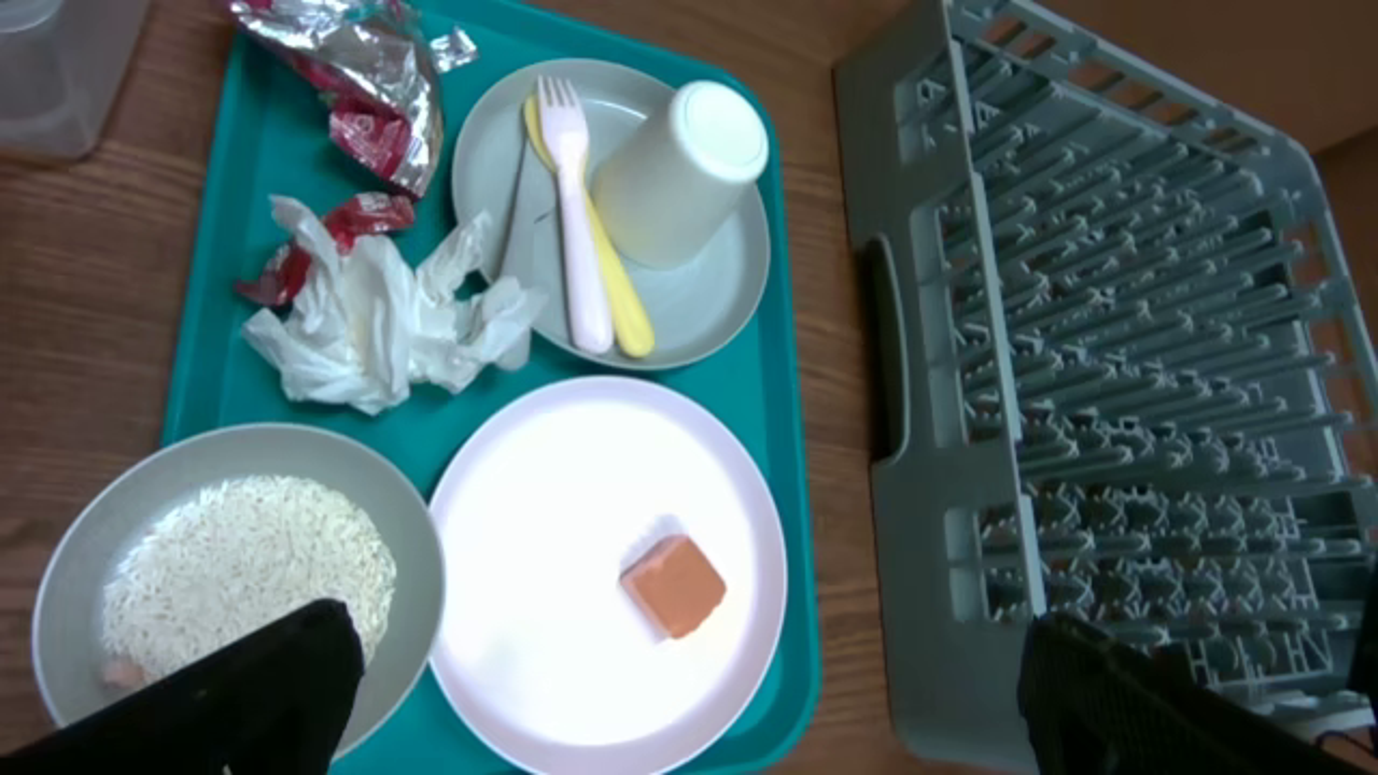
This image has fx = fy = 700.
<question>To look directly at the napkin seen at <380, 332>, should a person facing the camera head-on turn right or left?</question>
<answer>right</answer>
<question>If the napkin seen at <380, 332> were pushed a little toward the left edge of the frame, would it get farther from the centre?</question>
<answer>yes</answer>
